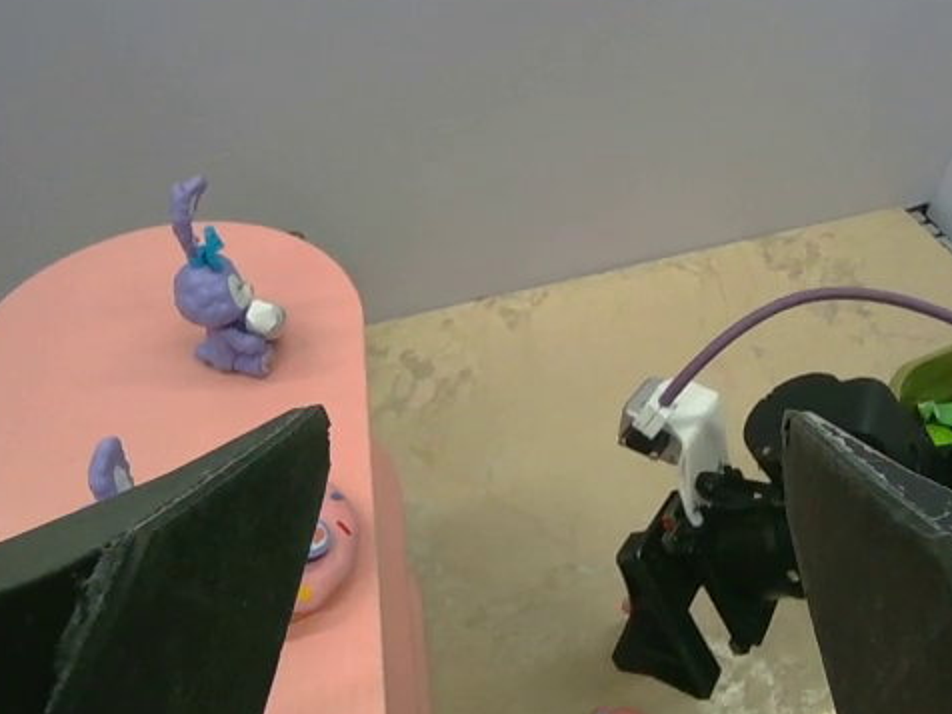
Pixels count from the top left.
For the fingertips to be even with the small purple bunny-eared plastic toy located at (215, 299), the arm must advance 0.141 m.
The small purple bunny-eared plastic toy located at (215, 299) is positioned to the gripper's left.
